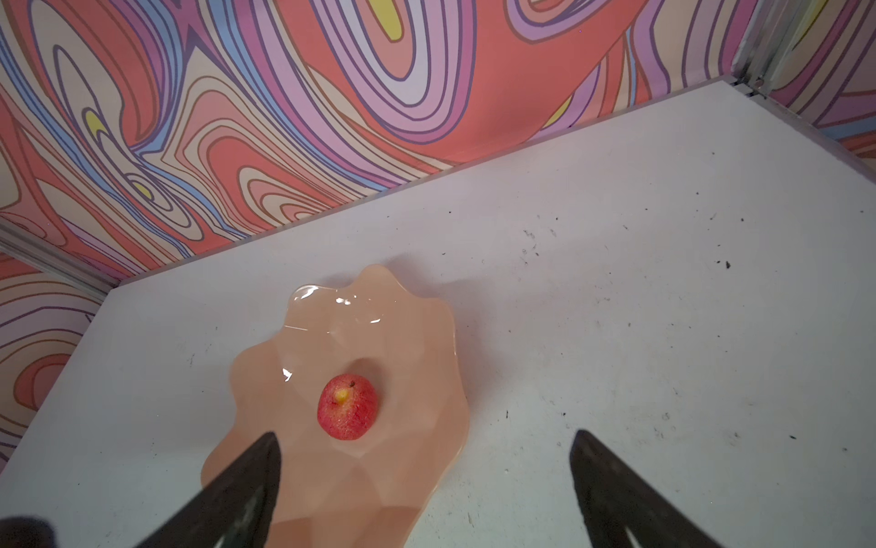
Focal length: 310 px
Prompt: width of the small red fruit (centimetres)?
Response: approx. 5.6 cm

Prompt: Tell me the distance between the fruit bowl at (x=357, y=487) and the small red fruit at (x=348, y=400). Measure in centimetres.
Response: approx. 7.2 cm

